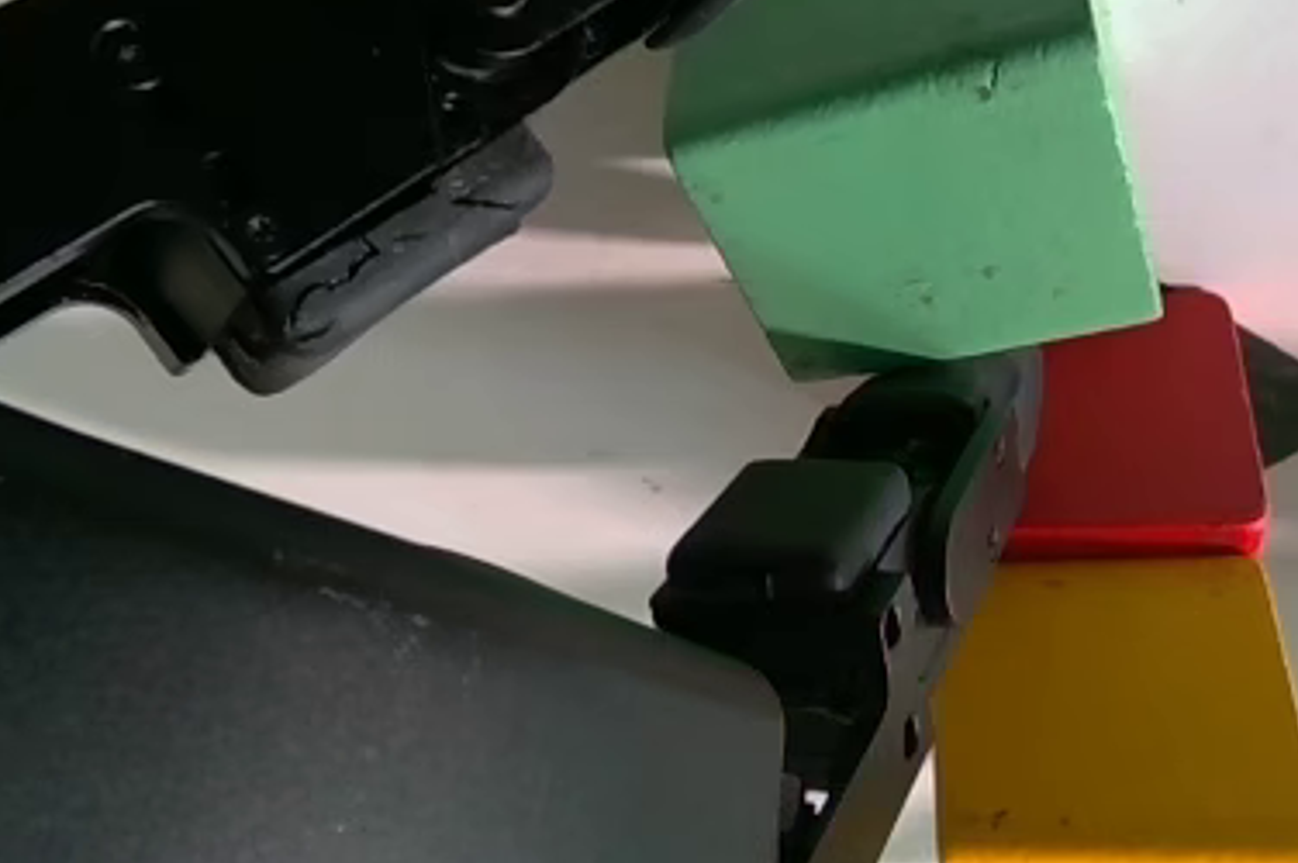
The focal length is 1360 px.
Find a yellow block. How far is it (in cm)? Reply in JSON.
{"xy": [1120, 761], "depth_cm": 18.0}
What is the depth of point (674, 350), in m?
0.252
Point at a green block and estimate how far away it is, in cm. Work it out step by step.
Location: (892, 129)
Opposite edges: (669, 156), (1102, 67)
Apparent size = √((1102 − 669)² + (156 − 67)²) = 442 px
Actual size ≈ 4.8 cm
Depth = focal length × actual size / apparent size = 1360 × 4.8 / 442 = 14.8 cm
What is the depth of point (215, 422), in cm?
28.1
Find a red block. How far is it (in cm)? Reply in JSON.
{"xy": [1144, 457], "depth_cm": 20.5}
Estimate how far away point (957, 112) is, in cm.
14.6
